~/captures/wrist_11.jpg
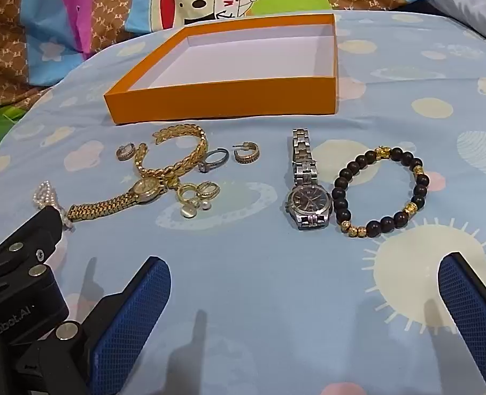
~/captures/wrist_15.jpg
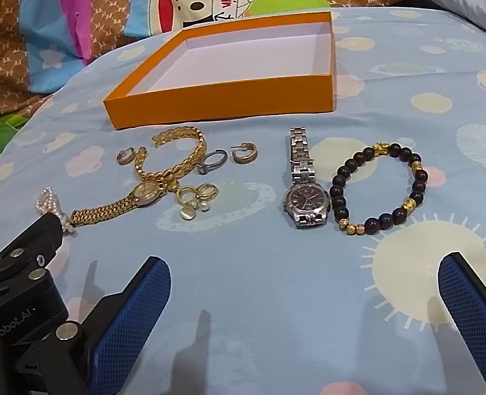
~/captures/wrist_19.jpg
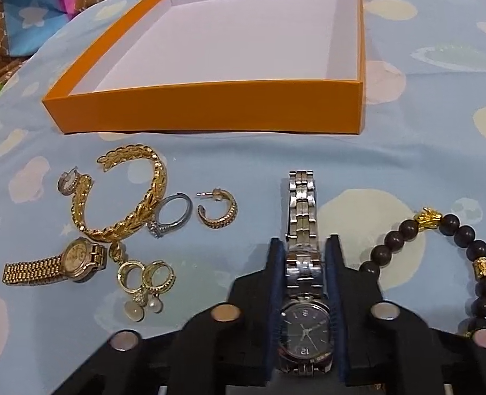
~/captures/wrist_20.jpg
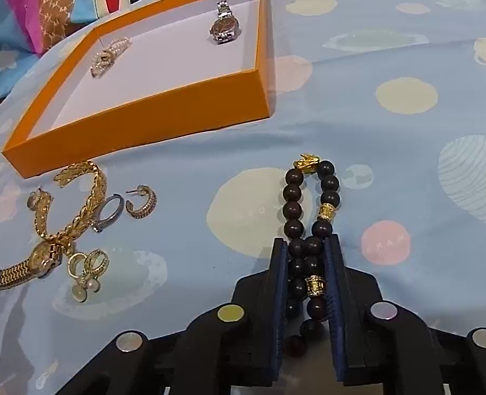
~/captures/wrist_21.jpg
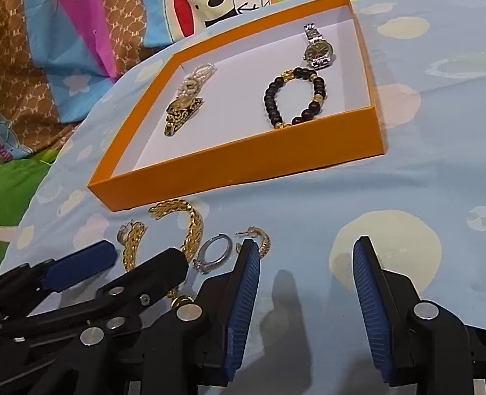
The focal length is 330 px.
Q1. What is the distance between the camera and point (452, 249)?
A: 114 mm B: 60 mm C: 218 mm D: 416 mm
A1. A

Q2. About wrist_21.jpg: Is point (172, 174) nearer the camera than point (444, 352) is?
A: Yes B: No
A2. B

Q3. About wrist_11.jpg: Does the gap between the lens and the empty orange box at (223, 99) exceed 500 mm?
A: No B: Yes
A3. A

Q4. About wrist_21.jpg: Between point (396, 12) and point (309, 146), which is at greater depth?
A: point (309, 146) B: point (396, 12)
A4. B

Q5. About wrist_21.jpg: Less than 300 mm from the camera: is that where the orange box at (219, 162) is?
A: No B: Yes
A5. B

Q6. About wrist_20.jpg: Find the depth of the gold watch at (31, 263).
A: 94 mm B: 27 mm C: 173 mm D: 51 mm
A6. C

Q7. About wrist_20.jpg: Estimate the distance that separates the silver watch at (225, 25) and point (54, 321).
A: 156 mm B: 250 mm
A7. B

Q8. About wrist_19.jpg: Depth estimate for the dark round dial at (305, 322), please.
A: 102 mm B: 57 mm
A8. A

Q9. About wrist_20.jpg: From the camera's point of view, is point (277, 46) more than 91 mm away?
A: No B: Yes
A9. B

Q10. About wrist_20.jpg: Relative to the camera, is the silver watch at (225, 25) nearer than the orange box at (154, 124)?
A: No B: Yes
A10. A

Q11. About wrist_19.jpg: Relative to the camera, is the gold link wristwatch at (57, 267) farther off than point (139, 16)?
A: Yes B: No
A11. B

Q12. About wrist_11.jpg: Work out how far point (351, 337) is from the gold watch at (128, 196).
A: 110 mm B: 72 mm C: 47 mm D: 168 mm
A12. D

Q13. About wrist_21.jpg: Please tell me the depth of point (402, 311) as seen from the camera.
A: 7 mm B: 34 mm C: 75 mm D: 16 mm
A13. C

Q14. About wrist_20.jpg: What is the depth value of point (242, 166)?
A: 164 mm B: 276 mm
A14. A

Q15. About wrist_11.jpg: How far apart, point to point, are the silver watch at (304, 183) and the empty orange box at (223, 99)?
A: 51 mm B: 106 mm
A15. B

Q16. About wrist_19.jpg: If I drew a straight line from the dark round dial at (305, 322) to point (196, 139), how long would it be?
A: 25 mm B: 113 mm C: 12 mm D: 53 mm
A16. B

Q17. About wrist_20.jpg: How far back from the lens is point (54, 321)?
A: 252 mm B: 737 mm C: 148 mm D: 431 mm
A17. C

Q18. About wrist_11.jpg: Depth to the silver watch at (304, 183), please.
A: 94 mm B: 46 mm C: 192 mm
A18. C

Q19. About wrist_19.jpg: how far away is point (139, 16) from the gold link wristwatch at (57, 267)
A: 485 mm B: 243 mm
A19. B

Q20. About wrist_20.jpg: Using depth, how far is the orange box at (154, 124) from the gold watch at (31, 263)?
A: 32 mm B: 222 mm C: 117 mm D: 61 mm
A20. C

